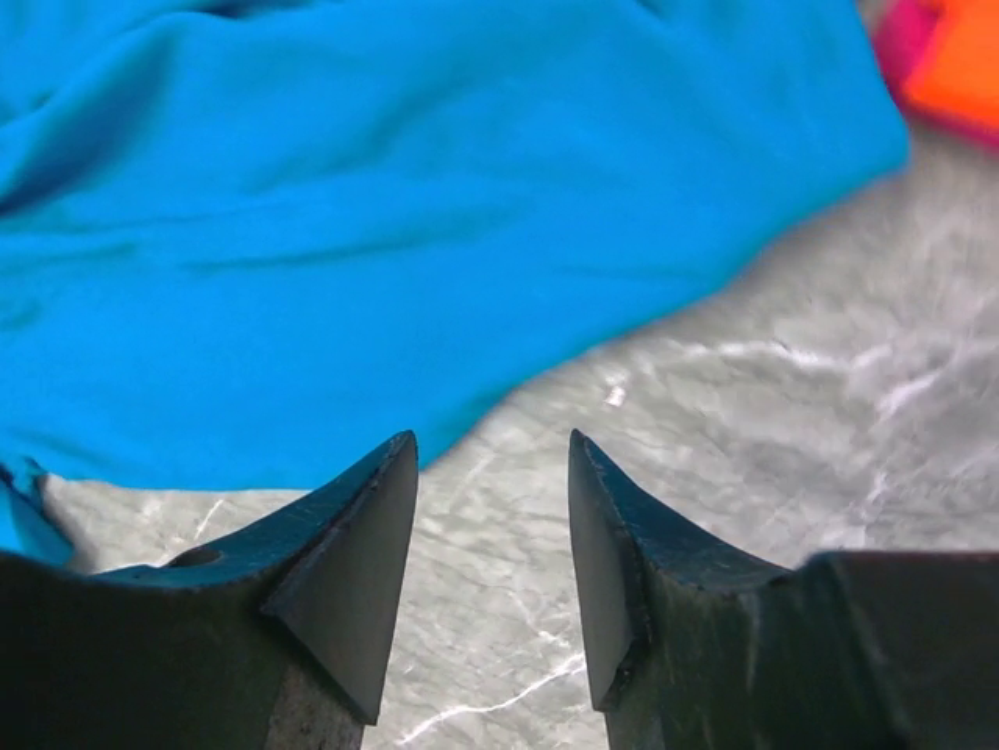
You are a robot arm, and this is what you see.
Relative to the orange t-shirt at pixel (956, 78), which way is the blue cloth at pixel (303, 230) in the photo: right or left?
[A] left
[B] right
A

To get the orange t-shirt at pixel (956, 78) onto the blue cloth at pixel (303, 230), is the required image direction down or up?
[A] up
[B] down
B

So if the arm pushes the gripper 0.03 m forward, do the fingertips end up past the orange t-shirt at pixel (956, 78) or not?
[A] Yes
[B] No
B

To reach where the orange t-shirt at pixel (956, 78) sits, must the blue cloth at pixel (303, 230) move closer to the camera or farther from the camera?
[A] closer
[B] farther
A

